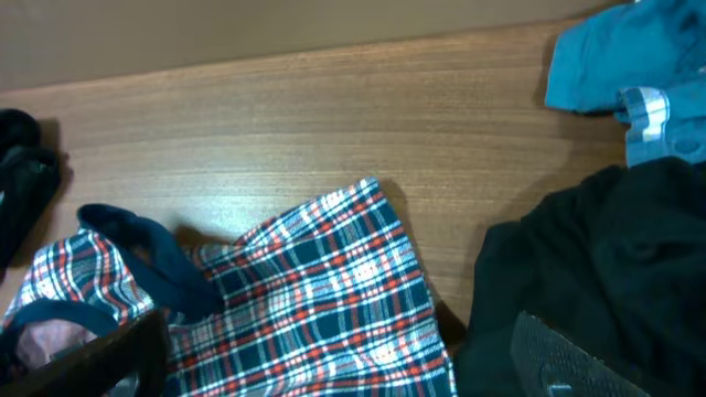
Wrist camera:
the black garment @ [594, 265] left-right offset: right by 15 centimetres
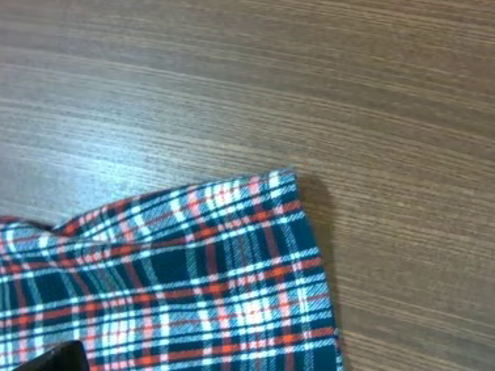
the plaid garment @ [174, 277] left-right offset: left by 8 centimetres
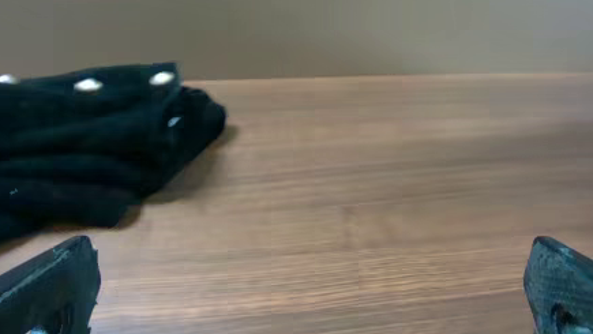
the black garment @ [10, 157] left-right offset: left by 24 centimetres
